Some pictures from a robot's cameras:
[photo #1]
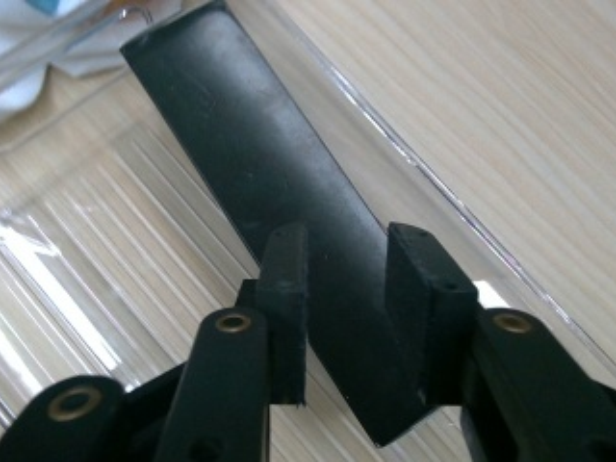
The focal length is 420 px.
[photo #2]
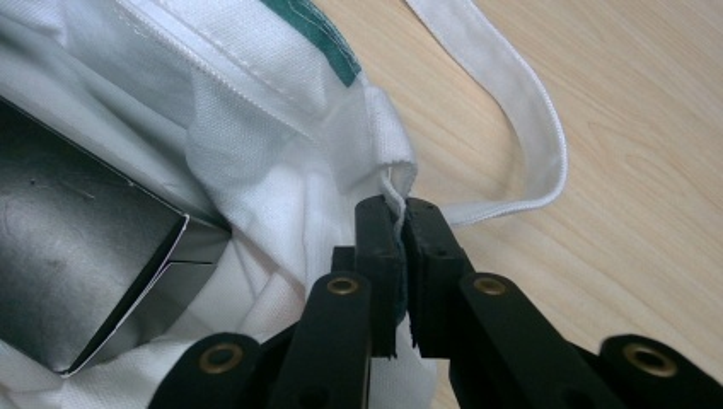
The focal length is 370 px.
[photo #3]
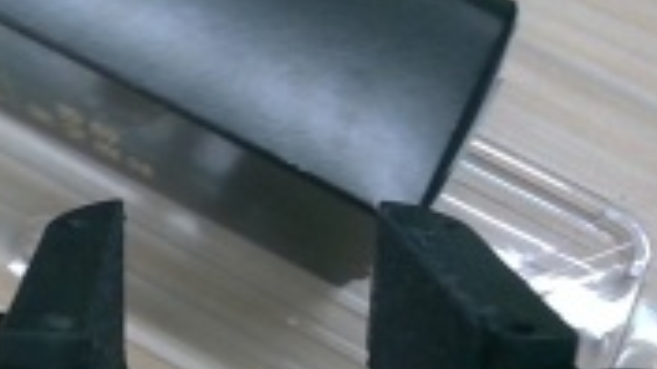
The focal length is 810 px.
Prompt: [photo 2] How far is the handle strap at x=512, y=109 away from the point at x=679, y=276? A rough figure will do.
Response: 5 inches.

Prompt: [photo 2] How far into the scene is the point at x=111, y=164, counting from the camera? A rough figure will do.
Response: 4 inches.

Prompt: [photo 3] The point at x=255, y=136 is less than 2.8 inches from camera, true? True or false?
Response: False.

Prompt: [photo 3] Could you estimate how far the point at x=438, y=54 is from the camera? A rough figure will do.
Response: 5 inches.

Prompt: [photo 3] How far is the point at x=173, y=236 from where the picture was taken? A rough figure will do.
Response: 7 inches.

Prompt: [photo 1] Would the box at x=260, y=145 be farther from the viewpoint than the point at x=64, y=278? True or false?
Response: False.

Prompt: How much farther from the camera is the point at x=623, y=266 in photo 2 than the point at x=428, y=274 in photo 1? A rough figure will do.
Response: 4 inches.

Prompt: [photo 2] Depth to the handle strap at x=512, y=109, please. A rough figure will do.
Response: 7 inches.

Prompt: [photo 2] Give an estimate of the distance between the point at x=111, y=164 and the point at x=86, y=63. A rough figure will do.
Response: 3 inches.

